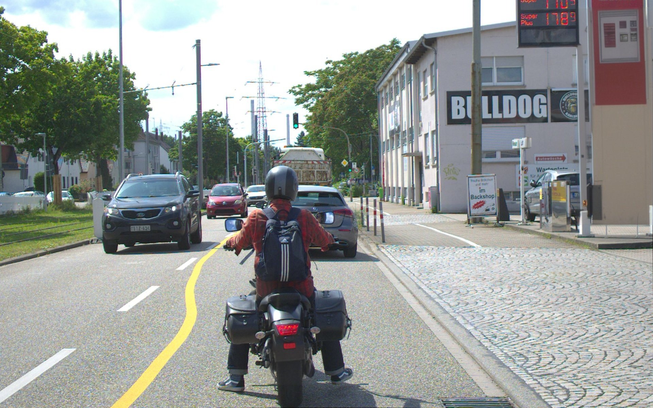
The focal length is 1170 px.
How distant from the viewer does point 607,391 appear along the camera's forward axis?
8266 millimetres

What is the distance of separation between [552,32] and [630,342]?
15.6 m

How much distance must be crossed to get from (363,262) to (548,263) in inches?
142

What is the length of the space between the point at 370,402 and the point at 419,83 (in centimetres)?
5579

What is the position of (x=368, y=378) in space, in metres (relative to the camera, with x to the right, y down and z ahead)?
(0.35, 1.40, 9.18)

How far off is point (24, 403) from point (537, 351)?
14.6ft

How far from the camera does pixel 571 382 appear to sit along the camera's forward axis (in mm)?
8681

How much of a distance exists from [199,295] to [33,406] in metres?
7.89

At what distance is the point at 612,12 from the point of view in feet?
82.2

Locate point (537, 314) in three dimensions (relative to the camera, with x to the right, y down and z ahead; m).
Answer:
(2.36, 1.27, 12.92)

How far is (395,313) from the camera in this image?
1361cm

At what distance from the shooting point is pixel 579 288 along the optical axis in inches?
596

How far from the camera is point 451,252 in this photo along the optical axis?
2358cm

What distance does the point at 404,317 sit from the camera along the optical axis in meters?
13.2

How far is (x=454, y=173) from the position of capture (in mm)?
49236

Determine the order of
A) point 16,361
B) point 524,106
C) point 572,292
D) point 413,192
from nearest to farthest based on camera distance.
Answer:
1. point 16,361
2. point 572,292
3. point 524,106
4. point 413,192

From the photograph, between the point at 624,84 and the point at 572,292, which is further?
the point at 624,84

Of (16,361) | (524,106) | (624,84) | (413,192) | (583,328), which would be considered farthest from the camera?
(413,192)

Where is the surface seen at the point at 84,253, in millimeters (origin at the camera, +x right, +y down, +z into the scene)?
(-5263, 1166, 25588)

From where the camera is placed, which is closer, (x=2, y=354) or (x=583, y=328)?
(x=2, y=354)

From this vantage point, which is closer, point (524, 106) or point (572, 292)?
point (572, 292)

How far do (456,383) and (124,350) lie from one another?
3.29 meters

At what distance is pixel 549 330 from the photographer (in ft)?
38.0
